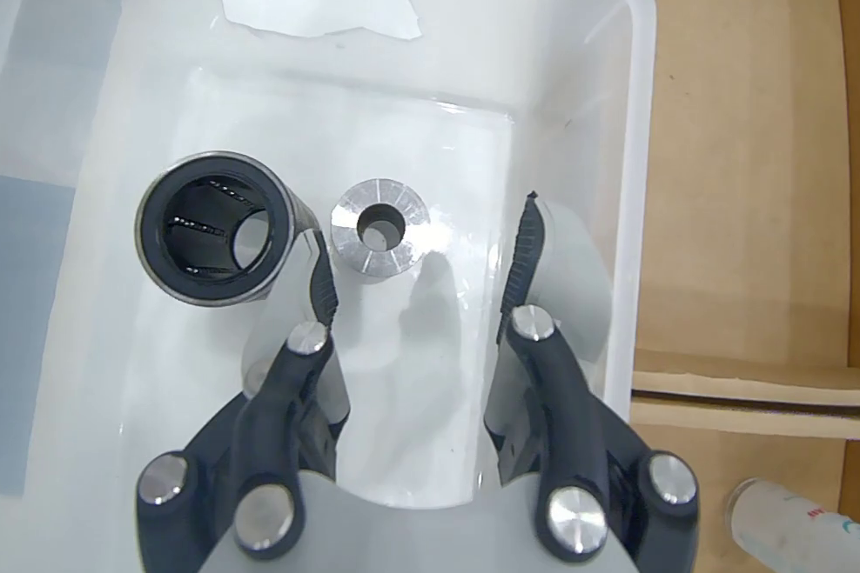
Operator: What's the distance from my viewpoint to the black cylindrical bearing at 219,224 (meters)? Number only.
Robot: 0.175
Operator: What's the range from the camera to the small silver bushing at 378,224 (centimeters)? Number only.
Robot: 17.8
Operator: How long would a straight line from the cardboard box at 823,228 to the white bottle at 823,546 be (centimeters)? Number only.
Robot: 17.0
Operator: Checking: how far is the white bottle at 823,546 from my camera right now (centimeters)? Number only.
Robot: 16.1
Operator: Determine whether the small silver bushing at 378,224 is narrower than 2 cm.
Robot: no
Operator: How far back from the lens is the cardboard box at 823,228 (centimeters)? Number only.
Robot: 23.6
